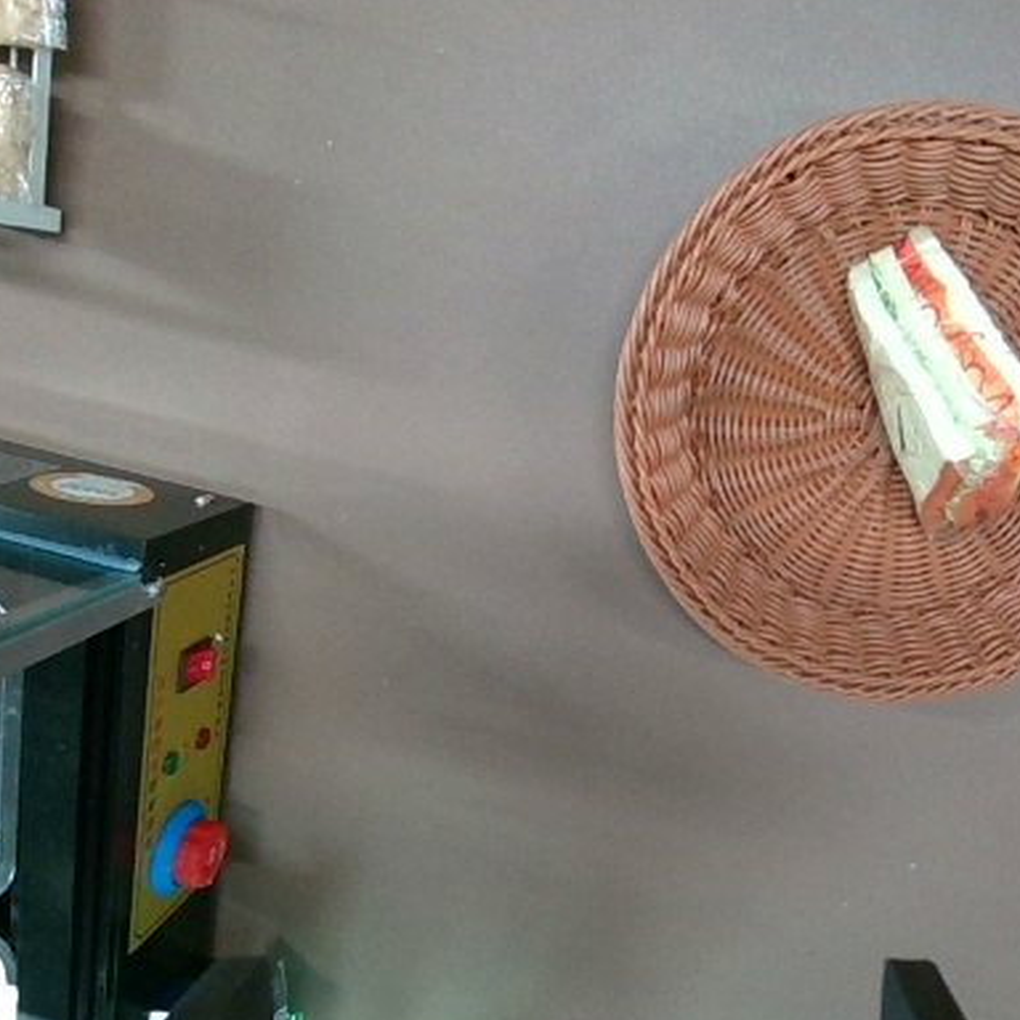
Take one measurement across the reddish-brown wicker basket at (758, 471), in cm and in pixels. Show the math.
Physical size ≈ 29.2 cm
Edge pixels: (913, 104), (913, 697)
Apparent size = 697 − 104 = 593 px
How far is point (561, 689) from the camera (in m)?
0.639
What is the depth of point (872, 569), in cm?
58.2
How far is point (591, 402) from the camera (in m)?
0.586
